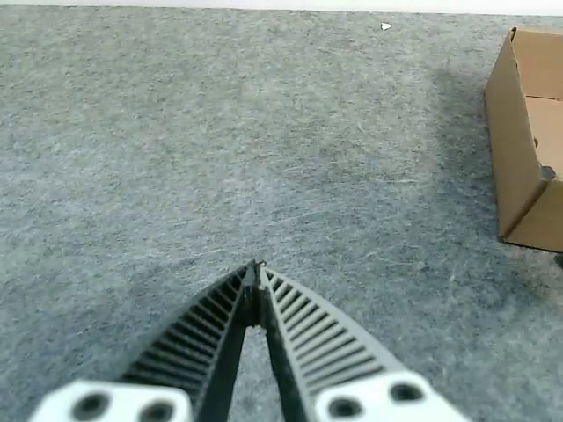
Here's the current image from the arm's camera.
point (110, 301) distance from viewpoint (centimeters): 20.6
distance camera to point (65, 232) (centimeters): 23.5
camera-to-point (324, 263) distance (centimeters): 21.7
point (176, 166) z-depth (centimeters): 26.7
depth reading for point (67, 109) (centimeters): 31.0
point (387, 30) depth from viewpoint (centimeters): 37.7
range to point (434, 52) (centimeters): 35.2
